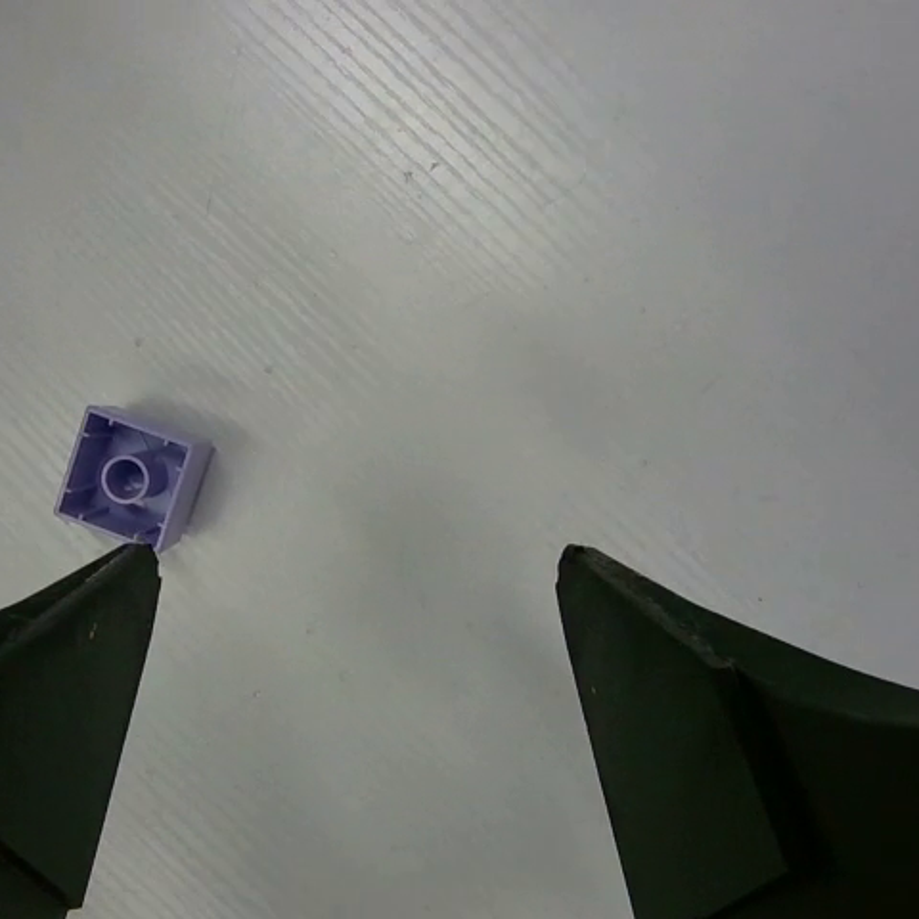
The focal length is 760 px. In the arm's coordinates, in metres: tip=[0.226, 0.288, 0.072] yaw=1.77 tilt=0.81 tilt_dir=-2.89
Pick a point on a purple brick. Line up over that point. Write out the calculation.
Purple brick: at (133, 477)
Spot straight below the gripper: (372, 516)
Offset right in the image ≈ -0.065 m
Offset up in the image ≈ 0.012 m
Image right, in the arm's axes = (cos(yaw), sin(yaw)) = (cos(1.77), sin(1.77)) = (-0.198, 0.980)
Image up, in the arm's axes = (-sin(yaw), cos(yaw)) = (-0.980, -0.198)
Move = offset right * image right + offset up * image up = -0.065 * (-0.198, 0.980) + 0.012 * (-0.980, -0.198) = (0.001, -0.066) m
New position = tip + move = (0.226, 0.288) + (0.001, -0.066) = (0.227, 0.222) m
Distance to move = sqrt(0.001^2 + (-0.066)^2) = 0.066 m
Lined up before moving (within 0.02 m)? 0.066 >= 0.02, so no
